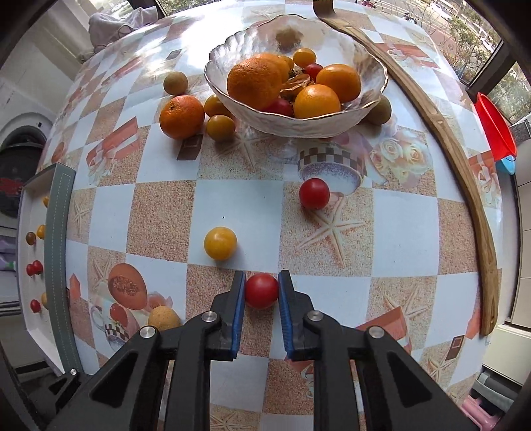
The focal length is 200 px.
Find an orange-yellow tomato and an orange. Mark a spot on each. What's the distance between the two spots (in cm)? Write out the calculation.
Orange-yellow tomato: at (220, 241), depth ≈ 12.2 cm
Orange: at (341, 78), depth ≈ 10.9 cm
Difference across the image ≈ 14.1 cm
Depth difference = 12.2 − 10.9 = 1.3 cm
Distance = √(difference across the image² + depth difference²) = √(14.1² + 1.3²) = 14.2 cm
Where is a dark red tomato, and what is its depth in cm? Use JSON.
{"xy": [262, 286], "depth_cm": 11.3}
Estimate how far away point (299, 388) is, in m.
0.118
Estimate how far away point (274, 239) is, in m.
0.136
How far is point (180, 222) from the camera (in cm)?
14.7
